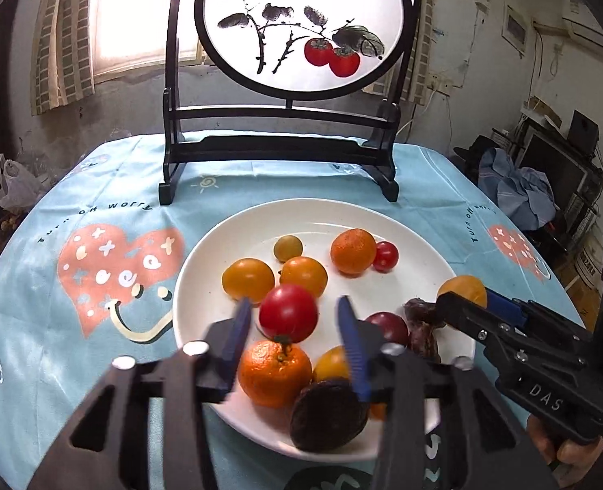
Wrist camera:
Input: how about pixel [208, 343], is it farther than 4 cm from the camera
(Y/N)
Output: Y
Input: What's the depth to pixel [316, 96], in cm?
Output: 30.9 cm
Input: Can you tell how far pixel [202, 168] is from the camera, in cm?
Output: 36.7 cm
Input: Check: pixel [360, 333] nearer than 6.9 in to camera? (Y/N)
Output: Y
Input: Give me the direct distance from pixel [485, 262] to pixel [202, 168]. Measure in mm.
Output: 453 mm
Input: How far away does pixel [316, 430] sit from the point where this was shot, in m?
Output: 0.104 m
